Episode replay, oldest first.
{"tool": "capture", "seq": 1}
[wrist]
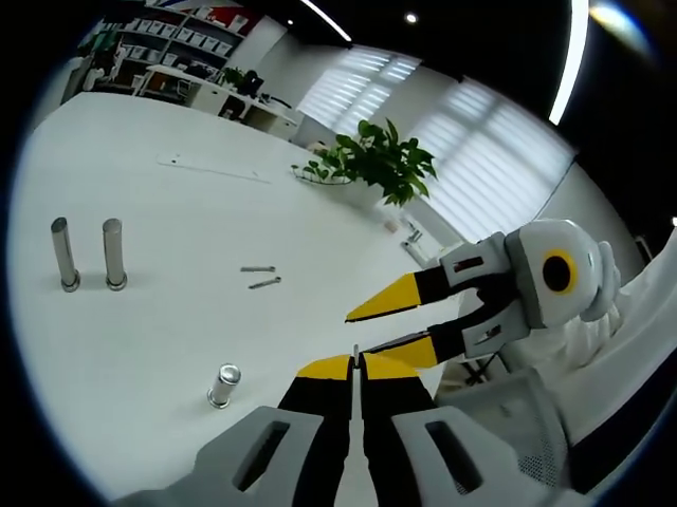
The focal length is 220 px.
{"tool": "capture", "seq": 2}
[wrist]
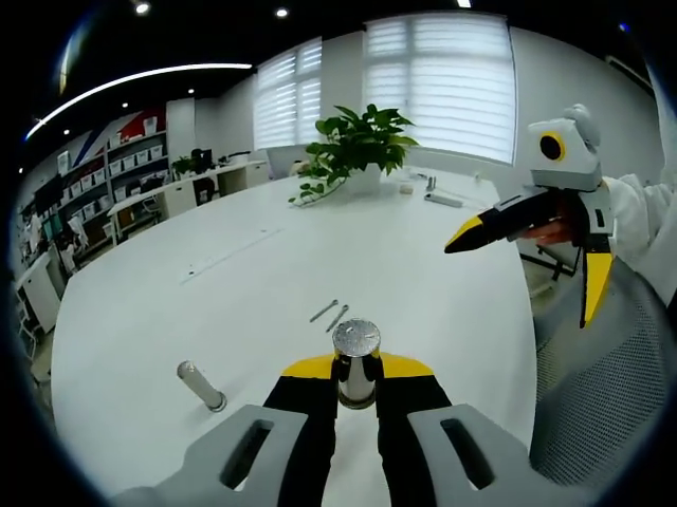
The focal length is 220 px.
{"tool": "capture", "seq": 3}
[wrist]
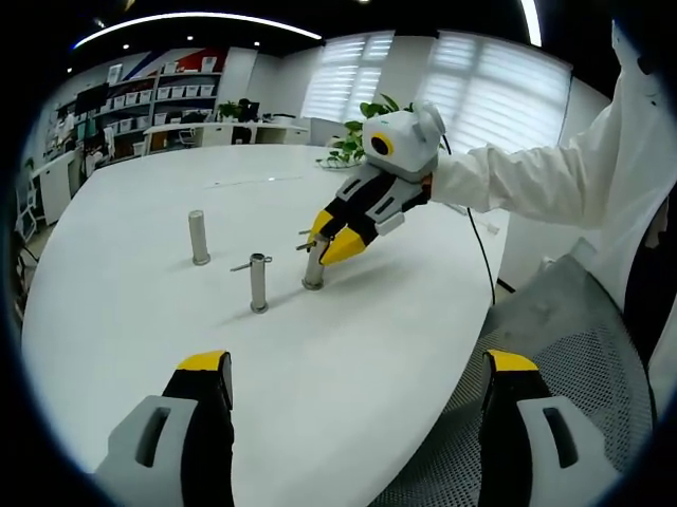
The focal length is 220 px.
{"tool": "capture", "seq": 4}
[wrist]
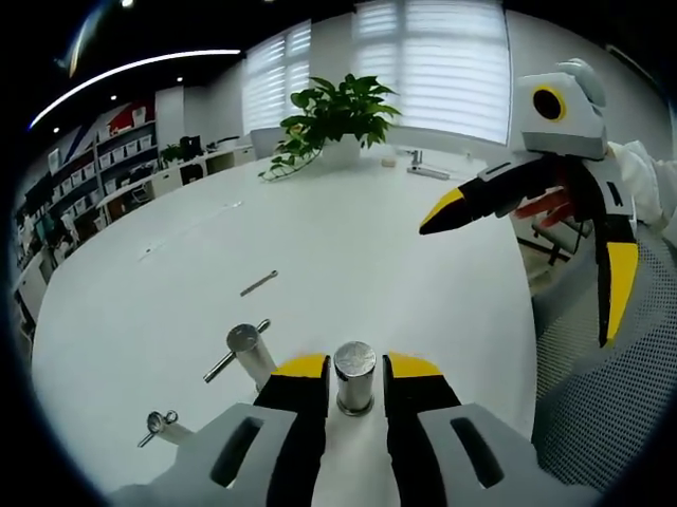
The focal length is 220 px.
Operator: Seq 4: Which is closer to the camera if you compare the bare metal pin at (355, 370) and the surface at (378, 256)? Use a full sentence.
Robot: Weighing the bare metal pin at (355, 370) against the surface at (378, 256) for camera distance, the nearer is the bare metal pin at (355, 370).
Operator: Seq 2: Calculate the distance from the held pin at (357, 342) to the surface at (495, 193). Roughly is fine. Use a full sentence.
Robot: The distance separating the held pin at (357, 342) and the surface at (495, 193) is roughly 138 centimetres.
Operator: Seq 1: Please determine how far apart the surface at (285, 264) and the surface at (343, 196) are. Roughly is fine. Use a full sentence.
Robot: Taking depth into account, the surface at (285, 264) and the surface at (343, 196) are 60 centimetres apart.
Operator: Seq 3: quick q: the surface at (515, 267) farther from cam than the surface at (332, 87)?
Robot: No
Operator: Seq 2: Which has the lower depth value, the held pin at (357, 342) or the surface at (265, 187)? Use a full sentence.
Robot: Between the held pin at (357, 342) and the surface at (265, 187), the one more in the foreground is the held pin at (357, 342).
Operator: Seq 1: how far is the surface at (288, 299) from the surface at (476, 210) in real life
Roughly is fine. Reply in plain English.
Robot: Straight-line distance, the surface at (476, 210) to the surface at (288, 299): 231 centimetres.
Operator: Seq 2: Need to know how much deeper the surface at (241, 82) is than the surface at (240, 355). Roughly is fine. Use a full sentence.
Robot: Depth-wise, the surface at (241, 82) exceeds the surface at (240, 355) by 280 centimetres.
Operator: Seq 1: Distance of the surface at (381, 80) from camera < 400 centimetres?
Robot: Yes
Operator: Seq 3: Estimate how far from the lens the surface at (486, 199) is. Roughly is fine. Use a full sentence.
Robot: The image puts the surface at (486, 199) at a depth of 25 centimetres.
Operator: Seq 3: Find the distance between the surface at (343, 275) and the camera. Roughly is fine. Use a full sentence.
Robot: The surface at (343, 275) has a depth from the camera of 29 centimetres.
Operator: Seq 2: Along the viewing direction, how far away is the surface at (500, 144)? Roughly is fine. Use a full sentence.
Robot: The estimated depth of the surface at (500, 144) from the camera is 164 centimetres.
